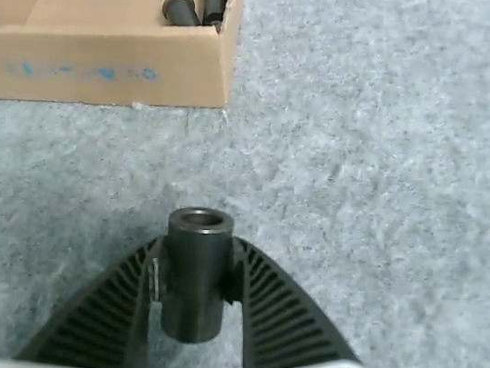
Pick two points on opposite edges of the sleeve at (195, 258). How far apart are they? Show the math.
Physical size ≈ 4.1 cm
Edge pixels: (195, 207), (195, 343)
Size in the image = 343 - 207 = 136 px
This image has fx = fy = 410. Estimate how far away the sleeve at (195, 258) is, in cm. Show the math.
Depth = focal length × physical size / size in the image = 410 × 4.1 / 136 = 12.4 cm
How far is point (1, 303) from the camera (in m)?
0.18
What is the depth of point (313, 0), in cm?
26.5
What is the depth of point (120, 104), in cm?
23.1
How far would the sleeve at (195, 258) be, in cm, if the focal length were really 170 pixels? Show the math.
Depth = focal length × physical size / size in the image = 170 × 4.1 / 136 = 5.1 cm
